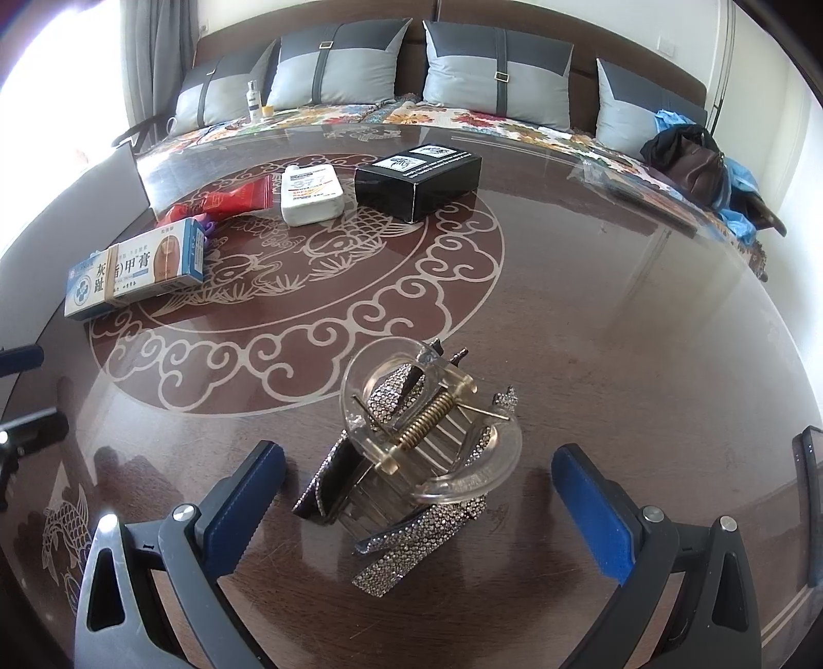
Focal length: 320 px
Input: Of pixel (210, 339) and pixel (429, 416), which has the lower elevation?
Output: Pixel (210, 339)
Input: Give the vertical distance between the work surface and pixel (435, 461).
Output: 4 centimeters
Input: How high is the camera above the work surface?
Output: 12 centimeters
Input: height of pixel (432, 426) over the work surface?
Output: 4 centimeters
